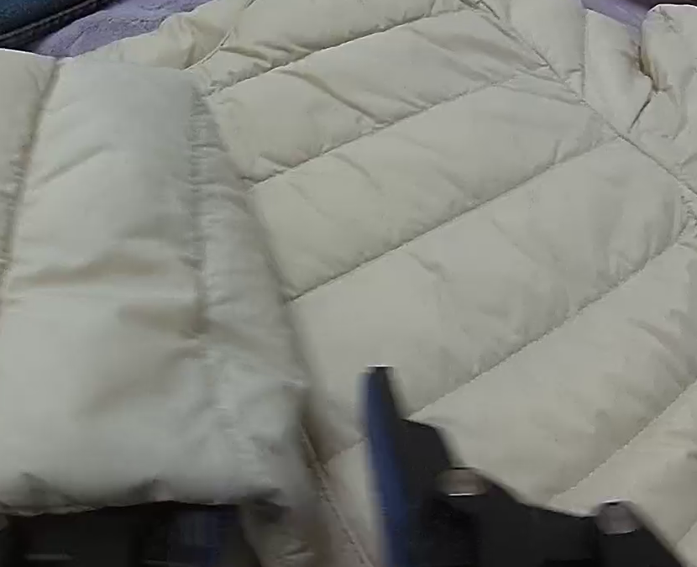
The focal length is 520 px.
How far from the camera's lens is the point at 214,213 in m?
0.12

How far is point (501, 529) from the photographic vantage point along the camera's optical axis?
0.241 feet

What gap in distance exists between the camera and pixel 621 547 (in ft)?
0.22

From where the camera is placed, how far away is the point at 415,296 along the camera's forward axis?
0.15 m

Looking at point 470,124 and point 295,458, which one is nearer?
point 295,458

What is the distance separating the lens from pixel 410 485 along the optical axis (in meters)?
0.09

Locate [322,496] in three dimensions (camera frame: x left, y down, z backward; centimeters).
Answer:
(0.6, 5.5, -12.6)

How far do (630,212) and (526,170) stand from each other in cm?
4.1

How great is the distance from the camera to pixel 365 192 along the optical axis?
0.16 meters

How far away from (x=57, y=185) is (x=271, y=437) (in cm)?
7.1

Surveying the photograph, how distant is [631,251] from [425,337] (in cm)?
7.8

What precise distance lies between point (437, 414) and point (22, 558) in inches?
4.15

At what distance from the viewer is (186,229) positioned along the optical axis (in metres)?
0.11

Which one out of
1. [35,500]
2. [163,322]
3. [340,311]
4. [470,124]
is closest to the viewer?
[35,500]

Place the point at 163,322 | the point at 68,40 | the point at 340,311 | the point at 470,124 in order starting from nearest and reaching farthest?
the point at 163,322 → the point at 340,311 → the point at 470,124 → the point at 68,40

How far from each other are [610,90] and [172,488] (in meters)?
0.21

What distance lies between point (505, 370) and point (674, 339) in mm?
60

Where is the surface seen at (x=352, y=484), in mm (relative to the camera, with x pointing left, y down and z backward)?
(-2, 52, -128)

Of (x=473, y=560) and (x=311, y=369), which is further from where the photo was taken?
(x=311, y=369)

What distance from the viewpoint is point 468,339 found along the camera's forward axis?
0.14 meters

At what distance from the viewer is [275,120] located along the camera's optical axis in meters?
0.17

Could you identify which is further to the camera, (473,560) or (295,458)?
(295,458)

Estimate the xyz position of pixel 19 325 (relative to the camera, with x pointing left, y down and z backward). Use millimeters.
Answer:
(60, 9, -81)
